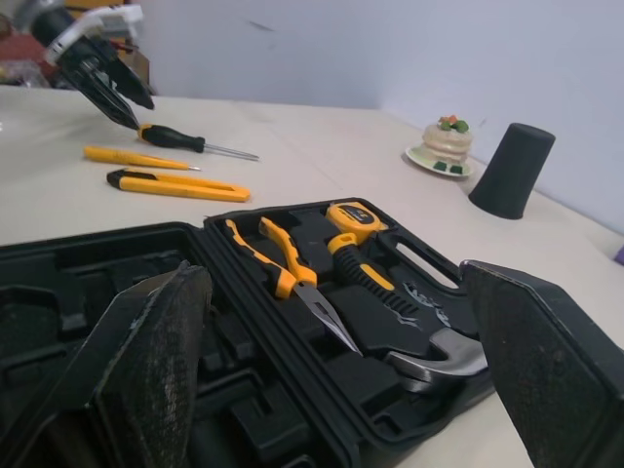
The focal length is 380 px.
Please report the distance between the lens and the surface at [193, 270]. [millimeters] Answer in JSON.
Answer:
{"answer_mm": 86}
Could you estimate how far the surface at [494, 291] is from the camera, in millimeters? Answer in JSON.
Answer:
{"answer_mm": 85}
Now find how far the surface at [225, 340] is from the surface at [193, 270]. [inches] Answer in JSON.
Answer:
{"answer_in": 6.0}
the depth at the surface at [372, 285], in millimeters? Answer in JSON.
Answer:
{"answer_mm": 290}
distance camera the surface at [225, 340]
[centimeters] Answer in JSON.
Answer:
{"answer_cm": 22.6}
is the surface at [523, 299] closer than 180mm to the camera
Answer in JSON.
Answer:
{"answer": true}
